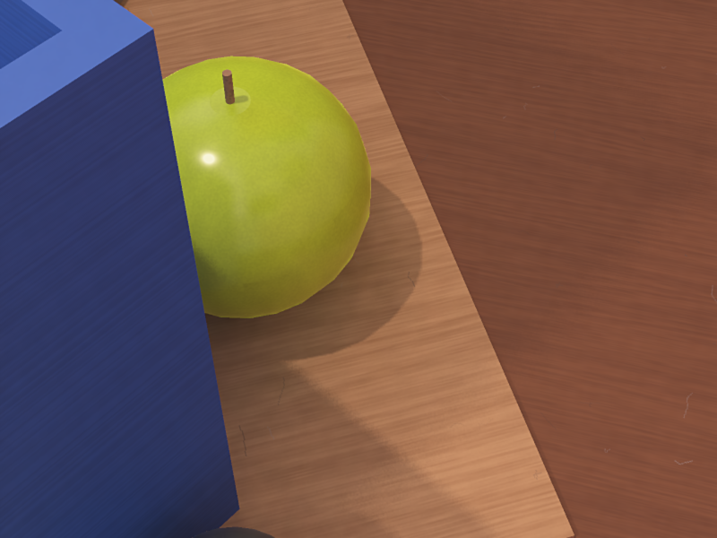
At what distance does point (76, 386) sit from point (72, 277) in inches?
1.17

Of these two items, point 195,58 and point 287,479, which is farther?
point 195,58

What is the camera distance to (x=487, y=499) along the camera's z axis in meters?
0.32

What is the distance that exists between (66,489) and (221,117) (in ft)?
0.36

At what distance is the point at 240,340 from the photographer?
0.35m

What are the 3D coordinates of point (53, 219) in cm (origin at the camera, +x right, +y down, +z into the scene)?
(-4.9, -0.8, 19.1)

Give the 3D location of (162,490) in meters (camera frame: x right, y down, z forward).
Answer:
(-0.046, 0.052, 0.277)

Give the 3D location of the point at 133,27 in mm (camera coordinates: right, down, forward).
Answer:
(-35, -38, 183)

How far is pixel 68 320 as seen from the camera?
21.0 centimetres

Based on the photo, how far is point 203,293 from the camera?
0.32 metres

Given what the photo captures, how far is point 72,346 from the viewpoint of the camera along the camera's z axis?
215 millimetres

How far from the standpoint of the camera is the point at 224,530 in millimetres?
279

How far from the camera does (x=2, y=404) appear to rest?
20.9 centimetres

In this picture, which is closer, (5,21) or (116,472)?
(5,21)

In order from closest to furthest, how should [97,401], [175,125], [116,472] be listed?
[97,401], [116,472], [175,125]

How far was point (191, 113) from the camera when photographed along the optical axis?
0.31 metres

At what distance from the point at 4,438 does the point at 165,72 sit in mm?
228

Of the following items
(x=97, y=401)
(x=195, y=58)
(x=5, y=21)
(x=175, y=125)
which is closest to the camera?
(x=5, y=21)

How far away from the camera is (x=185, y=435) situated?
0.27 m

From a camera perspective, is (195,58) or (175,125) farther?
(195,58)

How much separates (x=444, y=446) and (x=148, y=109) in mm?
167

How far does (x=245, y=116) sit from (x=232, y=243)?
0.111 feet

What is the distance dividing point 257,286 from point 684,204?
0.15m
